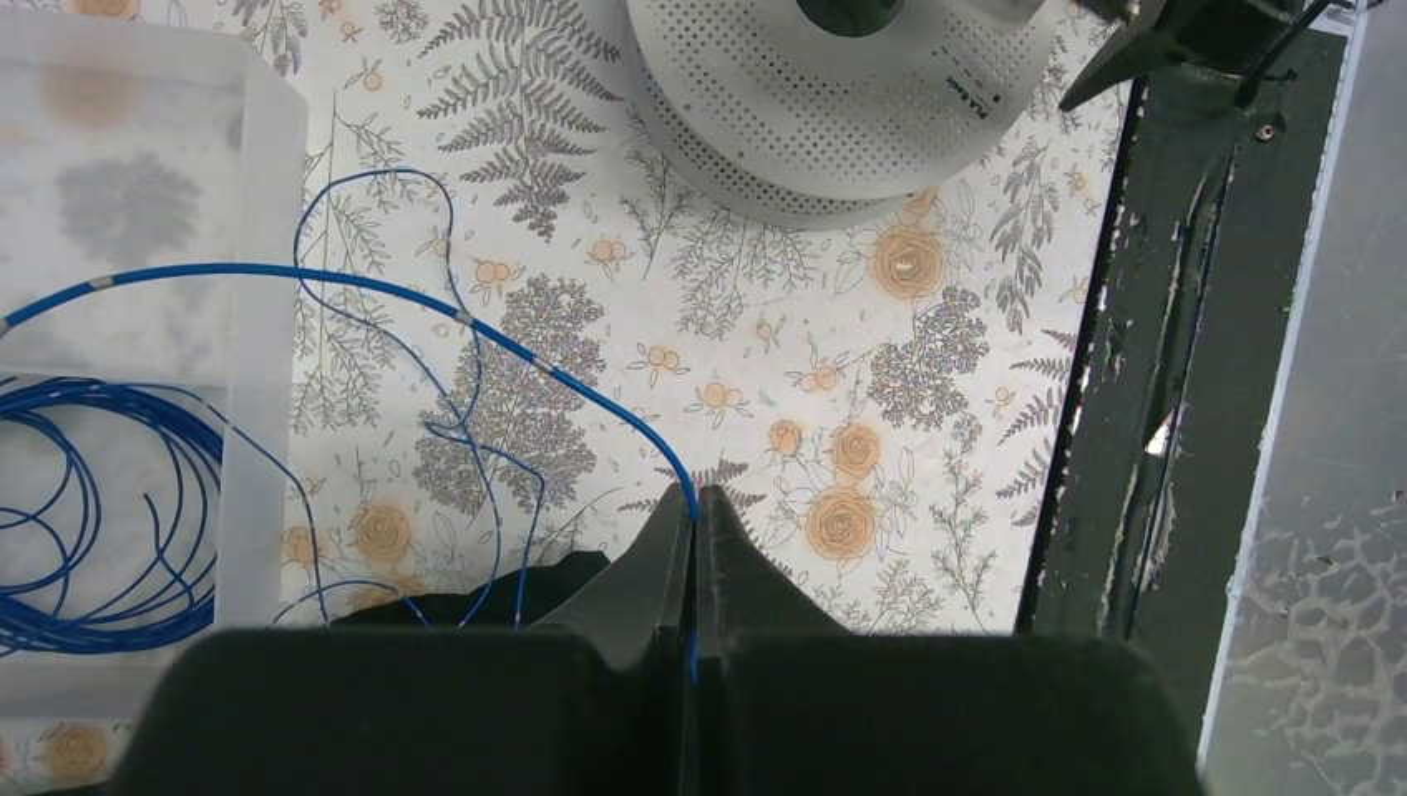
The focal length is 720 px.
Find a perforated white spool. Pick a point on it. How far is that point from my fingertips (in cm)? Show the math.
Where the fingertips would meet: at (696, 495), depth: about 14.9 cm
Perforated white spool: at (847, 116), depth: about 31.5 cm
Forward = object depth - fingertip depth = 31.5 - 14.9 = 16.6 cm
Right of the fingertips: about 6.4 cm
Down from the fingertips: about -14.7 cm
Straight-line distance = sqrt(forward^2 + right^2 + down^2) = sqrt(16.6^2 + 6.4^2 + (-14.7)^2) = 23.1 cm
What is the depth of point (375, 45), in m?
0.35
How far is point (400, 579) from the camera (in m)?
0.36
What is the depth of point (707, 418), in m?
0.38
